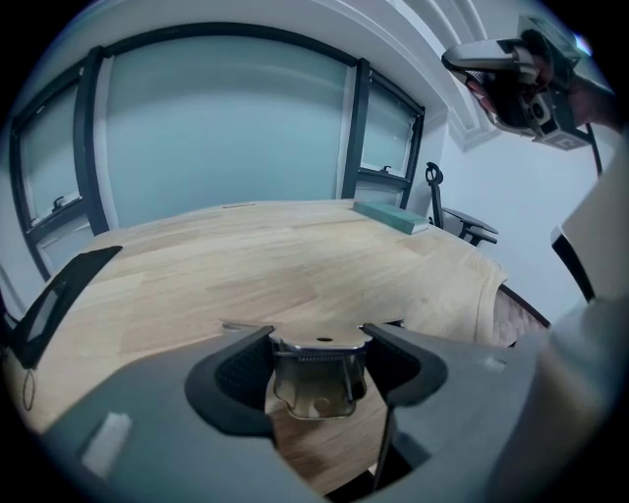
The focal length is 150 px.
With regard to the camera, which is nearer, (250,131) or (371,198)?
(250,131)

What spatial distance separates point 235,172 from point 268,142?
10.14 inches

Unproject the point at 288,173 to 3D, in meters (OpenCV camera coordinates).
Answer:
(-0.177, -0.506, 0.870)

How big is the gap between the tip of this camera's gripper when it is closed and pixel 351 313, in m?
0.052

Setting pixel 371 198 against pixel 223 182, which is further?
pixel 371 198

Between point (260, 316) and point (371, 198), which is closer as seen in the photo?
point (260, 316)

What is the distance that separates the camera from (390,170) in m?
1.253

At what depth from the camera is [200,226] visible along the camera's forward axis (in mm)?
322

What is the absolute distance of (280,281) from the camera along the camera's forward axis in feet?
0.608

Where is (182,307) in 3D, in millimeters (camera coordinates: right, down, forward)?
(-151, 62, 128)

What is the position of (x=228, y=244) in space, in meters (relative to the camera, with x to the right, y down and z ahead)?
(-0.166, -0.016, 0.256)

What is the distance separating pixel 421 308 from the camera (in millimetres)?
157

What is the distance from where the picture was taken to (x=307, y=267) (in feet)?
0.708

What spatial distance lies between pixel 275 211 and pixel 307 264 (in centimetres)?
30.3

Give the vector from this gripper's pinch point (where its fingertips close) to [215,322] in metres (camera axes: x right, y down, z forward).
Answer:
(-0.108, 0.017, 0.013)

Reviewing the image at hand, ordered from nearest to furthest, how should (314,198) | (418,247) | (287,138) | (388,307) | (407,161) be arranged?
(388,307)
(418,247)
(287,138)
(314,198)
(407,161)

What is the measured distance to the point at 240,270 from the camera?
0.195m

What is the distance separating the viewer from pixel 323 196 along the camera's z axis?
108.3 centimetres

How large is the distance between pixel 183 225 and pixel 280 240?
0.993ft

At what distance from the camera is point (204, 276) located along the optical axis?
175 millimetres

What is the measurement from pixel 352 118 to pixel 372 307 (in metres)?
1.212

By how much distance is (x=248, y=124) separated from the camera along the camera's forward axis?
612 mm

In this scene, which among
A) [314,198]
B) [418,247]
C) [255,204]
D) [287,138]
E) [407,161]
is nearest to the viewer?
[418,247]

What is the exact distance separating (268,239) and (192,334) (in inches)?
8.25

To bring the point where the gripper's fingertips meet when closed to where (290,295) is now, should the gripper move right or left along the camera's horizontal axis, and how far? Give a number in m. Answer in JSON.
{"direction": "left", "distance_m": 0.038}

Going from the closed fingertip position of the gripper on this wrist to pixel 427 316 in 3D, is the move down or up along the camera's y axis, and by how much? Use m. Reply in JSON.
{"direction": "down", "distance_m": 0.025}

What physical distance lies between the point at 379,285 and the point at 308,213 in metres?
0.340
